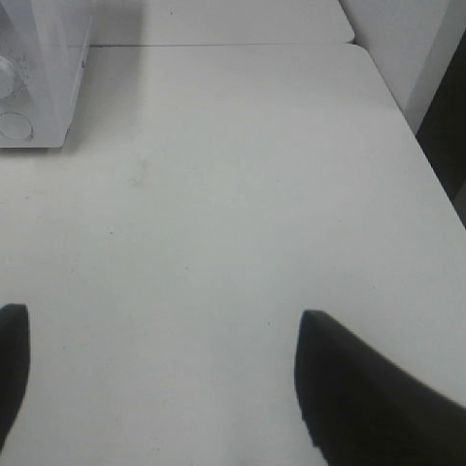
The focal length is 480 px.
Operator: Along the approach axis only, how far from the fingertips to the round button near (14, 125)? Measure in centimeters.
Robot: 39 cm
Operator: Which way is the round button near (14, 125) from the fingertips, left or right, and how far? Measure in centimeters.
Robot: 15 cm to the left
